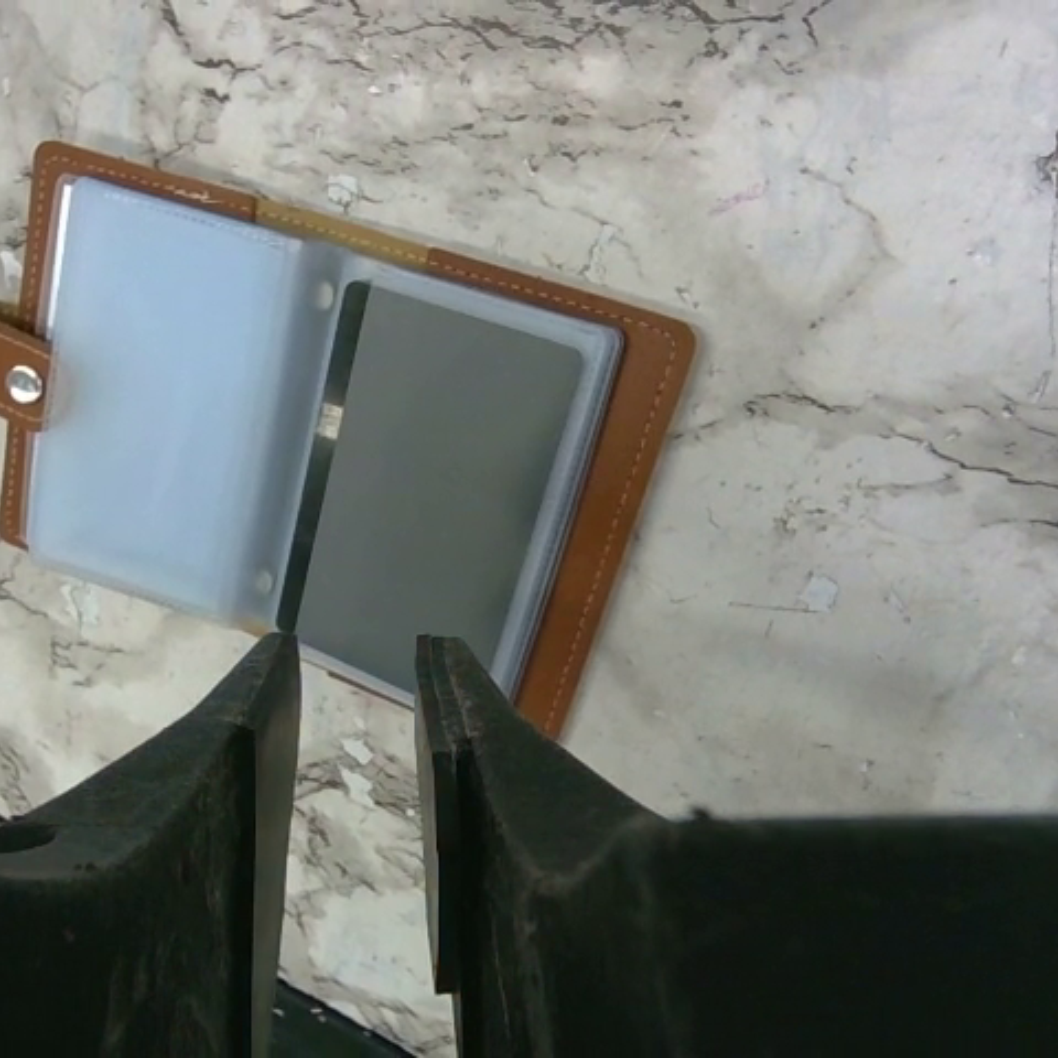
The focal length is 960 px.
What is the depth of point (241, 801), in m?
0.090
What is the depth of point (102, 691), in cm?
27.7
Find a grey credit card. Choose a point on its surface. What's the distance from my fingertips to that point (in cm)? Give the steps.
Where the fingertips would meet: pixel (359, 653), depth ≈ 14.9 cm
Grey credit card: pixel (446, 472), depth ≈ 20.2 cm
Forward = object depth - fingertip depth = 20.2 - 14.9 = 5.3 cm
Right of the fingertips ≈ 1.6 cm
Down from the fingertips ≈ -3.2 cm
Straight-line distance = √(forward² + right² + down²) = √(5.3² + 1.6² + (-3.2)²) = 6.4 cm
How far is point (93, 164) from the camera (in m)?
0.219
